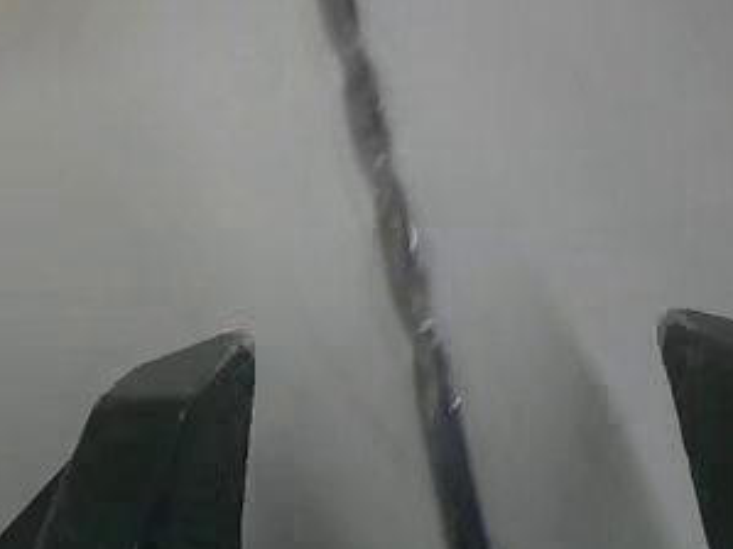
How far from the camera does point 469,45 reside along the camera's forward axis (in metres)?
0.150

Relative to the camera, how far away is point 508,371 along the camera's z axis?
124mm

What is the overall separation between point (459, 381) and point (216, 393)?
1.88 inches

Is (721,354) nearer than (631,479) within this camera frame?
Yes

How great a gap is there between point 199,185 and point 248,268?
0.049 feet

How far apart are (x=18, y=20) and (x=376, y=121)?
0.057 meters

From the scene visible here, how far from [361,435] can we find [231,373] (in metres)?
0.036

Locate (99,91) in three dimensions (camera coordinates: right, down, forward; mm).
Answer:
(-39, -27, 142)

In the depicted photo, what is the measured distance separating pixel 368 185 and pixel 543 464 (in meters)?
0.046

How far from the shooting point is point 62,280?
12.8 centimetres

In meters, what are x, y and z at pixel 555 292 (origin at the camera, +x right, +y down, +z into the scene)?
(0.025, 0.002, 0.128)

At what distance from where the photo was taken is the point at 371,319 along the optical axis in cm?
12.7

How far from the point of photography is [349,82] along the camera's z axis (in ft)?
0.475

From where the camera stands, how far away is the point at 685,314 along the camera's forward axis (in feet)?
0.316

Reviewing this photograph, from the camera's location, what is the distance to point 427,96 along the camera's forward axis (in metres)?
0.144

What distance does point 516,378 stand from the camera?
0.404 feet

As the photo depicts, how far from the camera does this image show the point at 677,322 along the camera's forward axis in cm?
9.5

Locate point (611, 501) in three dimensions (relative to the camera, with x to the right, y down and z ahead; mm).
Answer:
(29, 27, 115)

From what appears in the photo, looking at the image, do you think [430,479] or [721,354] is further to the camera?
[430,479]
